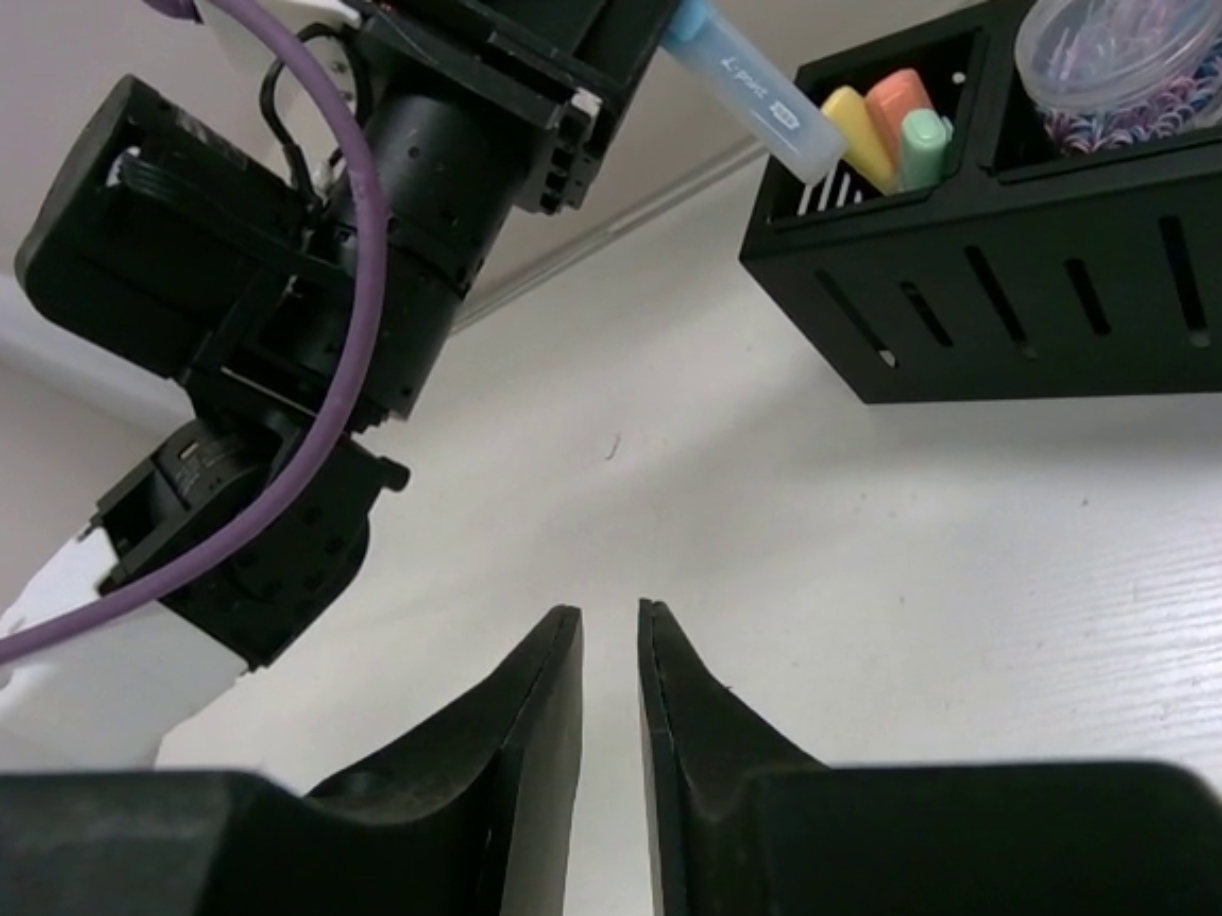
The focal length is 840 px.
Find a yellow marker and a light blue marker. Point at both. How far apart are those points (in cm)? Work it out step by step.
Yellow marker: at (844, 107), depth ≈ 35.7 cm
Light blue marker: at (704, 39), depth ≈ 31.3 cm
Offset in the image plane ≈ 6.4 cm
Depth offset = 35.7 − 31.3 = 4.4 cm
Straight-line distance = √(offset in the image plane² + depth offset²) = √(6.4² + 4.4²) = 7.8 cm
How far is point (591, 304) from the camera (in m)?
0.638
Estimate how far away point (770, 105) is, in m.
0.322
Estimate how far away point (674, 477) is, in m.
0.510
